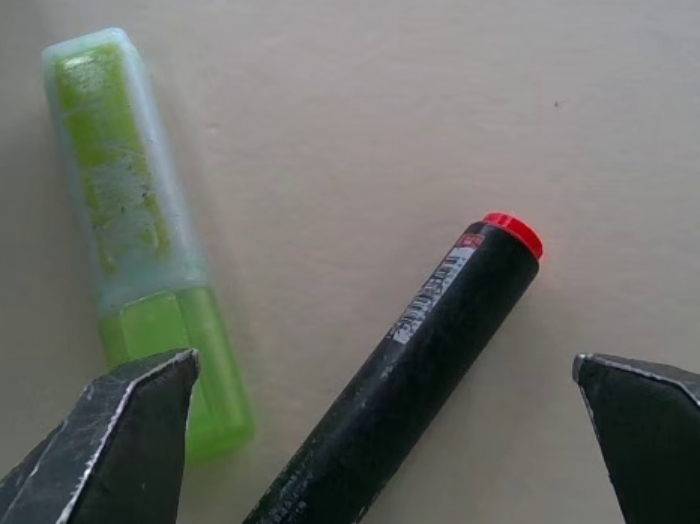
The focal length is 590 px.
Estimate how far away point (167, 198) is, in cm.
14.1
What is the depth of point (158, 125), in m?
0.151
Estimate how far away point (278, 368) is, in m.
0.137
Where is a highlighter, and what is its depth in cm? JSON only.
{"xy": [147, 237], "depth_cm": 13.6}
